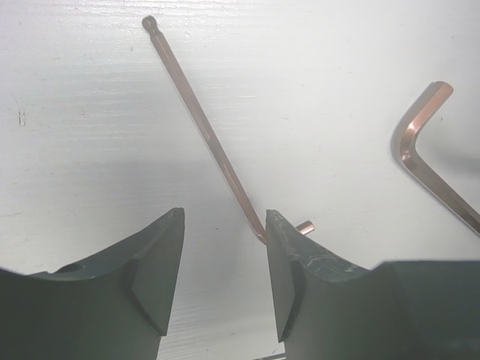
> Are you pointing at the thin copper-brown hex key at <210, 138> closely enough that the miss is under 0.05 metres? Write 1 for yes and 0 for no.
1
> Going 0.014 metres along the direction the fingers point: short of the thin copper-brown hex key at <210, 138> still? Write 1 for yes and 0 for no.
1
